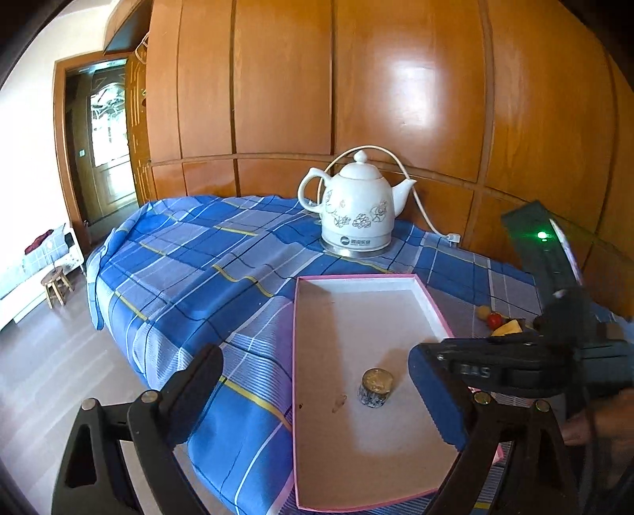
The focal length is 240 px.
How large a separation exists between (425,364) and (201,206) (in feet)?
2.641

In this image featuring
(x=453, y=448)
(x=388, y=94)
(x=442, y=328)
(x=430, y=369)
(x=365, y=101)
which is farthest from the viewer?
(x=365, y=101)

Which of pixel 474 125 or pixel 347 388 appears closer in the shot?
pixel 347 388

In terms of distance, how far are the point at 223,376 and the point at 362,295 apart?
0.229 m

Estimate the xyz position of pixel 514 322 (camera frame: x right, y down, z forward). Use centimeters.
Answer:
(28.8, 6.6, 26.1)

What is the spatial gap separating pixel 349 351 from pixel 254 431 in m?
0.145

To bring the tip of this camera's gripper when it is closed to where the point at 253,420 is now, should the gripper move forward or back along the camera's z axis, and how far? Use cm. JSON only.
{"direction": "forward", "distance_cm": 6.7}

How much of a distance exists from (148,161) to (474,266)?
5.235 ft

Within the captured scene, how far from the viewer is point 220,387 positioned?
236 mm

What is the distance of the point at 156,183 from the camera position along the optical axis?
110.4cm

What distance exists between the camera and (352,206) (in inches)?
16.56

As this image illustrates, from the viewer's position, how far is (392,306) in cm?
34.4

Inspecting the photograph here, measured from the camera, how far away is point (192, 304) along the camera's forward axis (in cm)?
34.4

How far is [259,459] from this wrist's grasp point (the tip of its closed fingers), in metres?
0.131

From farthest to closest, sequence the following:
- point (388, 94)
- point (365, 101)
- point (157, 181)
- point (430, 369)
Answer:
point (157, 181) > point (365, 101) > point (388, 94) > point (430, 369)

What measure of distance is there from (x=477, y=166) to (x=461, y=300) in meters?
0.322

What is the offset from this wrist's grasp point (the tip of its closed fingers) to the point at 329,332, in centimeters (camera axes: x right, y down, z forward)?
(1.9, 3.7, 17.6)

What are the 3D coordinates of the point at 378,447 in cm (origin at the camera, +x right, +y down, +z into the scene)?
(5.9, 15.9, 18.0)

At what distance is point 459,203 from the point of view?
19.34 inches

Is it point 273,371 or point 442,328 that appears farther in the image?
point 442,328

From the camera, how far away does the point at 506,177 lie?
1.291 ft

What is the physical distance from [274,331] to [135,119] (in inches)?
101.26

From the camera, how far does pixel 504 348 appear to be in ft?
0.343

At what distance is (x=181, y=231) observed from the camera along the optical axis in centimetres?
59.6

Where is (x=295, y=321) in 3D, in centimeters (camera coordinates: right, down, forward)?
(-2.4, 5.6, 29.7)

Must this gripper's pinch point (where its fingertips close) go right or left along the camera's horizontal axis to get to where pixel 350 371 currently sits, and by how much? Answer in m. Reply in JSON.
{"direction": "right", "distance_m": 0.040}

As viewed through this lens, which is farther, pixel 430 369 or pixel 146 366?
pixel 146 366
